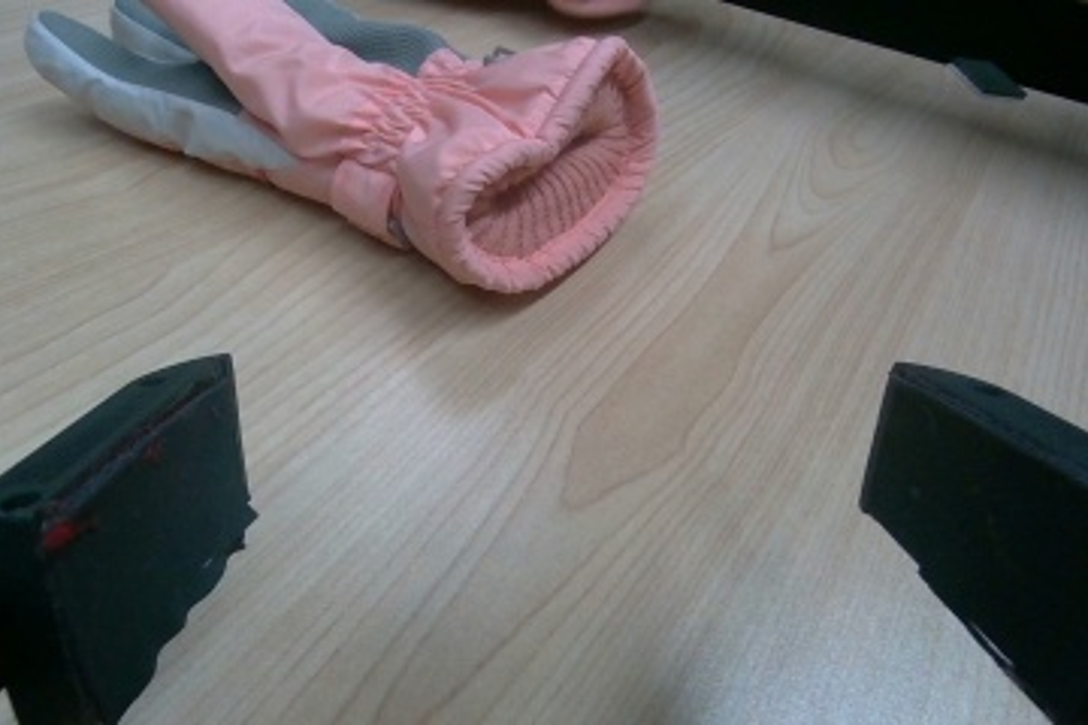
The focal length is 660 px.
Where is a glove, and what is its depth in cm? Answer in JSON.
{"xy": [482, 161], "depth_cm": 16.2}
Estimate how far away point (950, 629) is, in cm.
12.7
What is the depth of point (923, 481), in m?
0.080
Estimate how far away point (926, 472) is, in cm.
8.0
